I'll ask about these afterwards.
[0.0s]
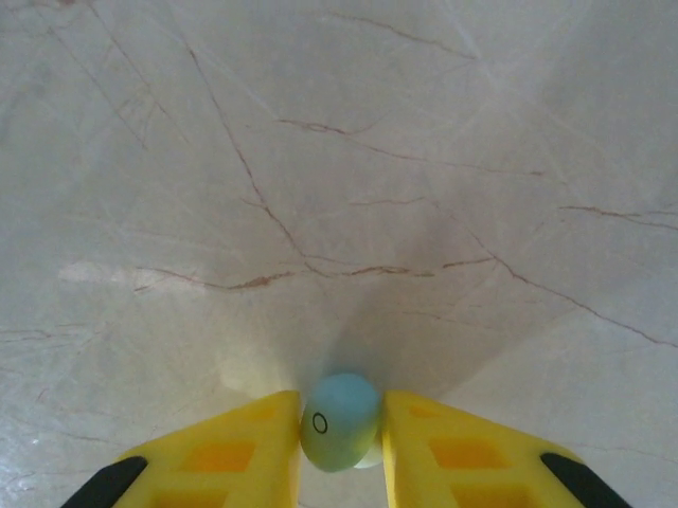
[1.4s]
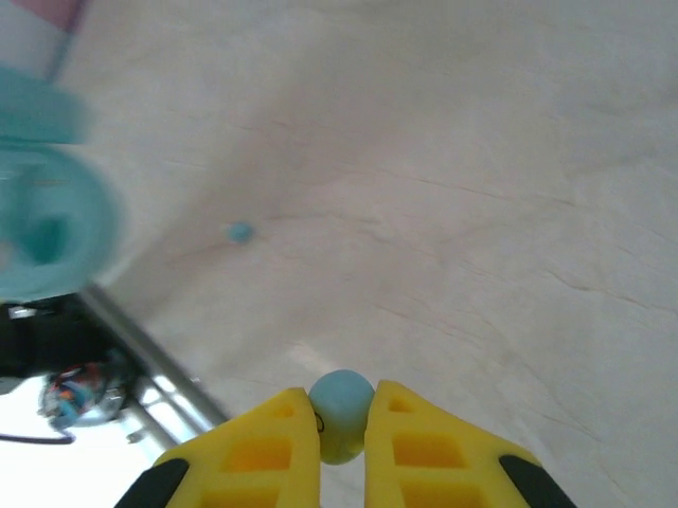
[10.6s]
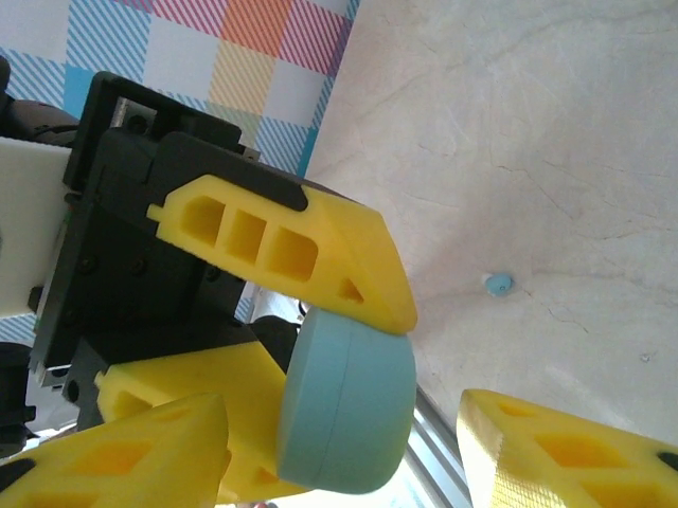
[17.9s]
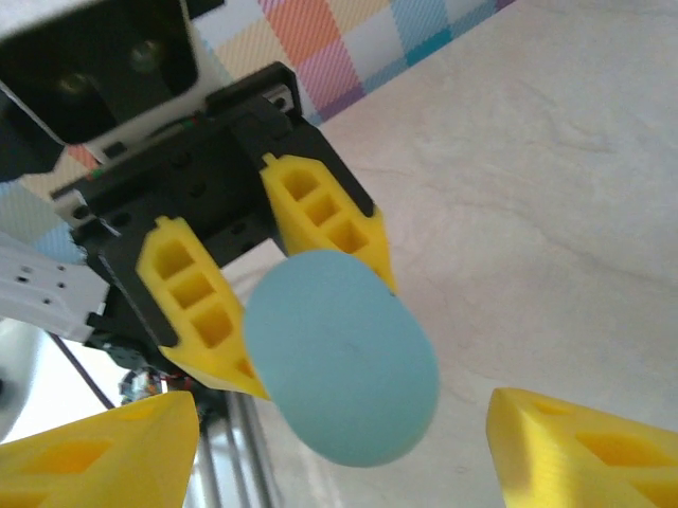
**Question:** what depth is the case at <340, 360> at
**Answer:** 9.9 cm.

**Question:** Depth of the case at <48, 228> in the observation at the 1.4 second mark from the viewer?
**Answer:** 10.0 cm.

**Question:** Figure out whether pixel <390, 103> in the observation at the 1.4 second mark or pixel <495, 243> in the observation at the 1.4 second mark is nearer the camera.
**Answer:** Pixel <495, 243> in the observation at the 1.4 second mark.

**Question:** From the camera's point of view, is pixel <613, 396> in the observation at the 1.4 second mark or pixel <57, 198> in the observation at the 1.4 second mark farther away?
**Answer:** Pixel <613, 396> in the observation at the 1.4 second mark.

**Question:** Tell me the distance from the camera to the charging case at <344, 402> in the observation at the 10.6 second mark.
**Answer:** 8.0 cm.

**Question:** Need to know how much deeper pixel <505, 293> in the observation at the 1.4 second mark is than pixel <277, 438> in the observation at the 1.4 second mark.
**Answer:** 20.3 cm.

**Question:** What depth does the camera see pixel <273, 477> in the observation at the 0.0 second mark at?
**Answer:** 6.0 cm.

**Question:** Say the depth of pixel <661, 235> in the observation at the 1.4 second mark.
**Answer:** 23.8 cm.

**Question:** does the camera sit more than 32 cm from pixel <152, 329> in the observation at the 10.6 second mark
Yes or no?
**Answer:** No.

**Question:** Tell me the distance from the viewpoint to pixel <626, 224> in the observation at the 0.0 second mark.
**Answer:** 7.9 cm.

